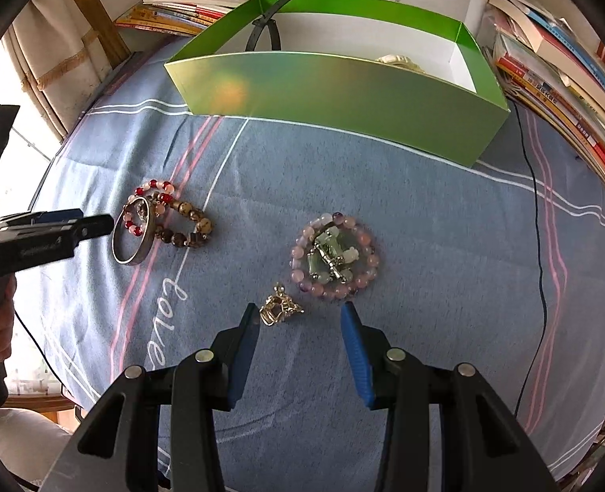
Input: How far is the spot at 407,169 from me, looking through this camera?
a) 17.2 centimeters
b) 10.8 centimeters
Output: a
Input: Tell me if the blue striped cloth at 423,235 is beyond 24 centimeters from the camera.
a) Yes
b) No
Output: b
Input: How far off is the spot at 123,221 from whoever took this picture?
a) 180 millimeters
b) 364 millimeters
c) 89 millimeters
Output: a
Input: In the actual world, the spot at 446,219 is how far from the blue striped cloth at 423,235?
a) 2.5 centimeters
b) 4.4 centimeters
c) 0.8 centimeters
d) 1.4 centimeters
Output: a
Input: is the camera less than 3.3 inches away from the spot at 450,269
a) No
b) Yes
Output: a
